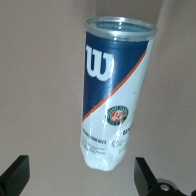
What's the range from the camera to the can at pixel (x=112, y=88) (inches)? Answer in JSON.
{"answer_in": 7.3}
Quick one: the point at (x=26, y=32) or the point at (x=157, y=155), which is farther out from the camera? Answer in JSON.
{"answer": "point at (x=157, y=155)"}
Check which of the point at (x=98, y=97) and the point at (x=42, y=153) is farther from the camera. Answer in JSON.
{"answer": "point at (x=42, y=153)"}
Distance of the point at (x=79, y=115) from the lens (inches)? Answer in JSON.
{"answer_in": 12.3}
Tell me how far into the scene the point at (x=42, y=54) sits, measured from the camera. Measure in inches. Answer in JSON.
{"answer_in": 10.2}
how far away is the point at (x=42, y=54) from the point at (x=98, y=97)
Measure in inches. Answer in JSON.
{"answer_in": 4.7}
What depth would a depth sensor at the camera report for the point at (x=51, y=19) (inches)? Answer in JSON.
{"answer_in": 9.1}
